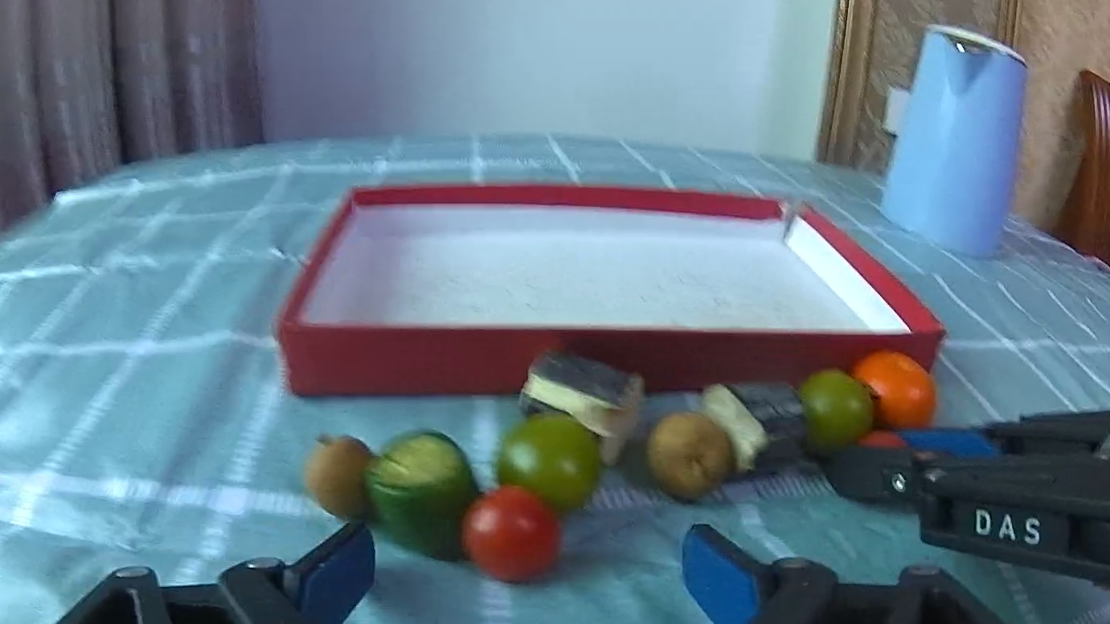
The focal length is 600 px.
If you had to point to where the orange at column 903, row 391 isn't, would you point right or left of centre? left
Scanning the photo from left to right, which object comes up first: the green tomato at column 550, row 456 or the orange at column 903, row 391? the green tomato
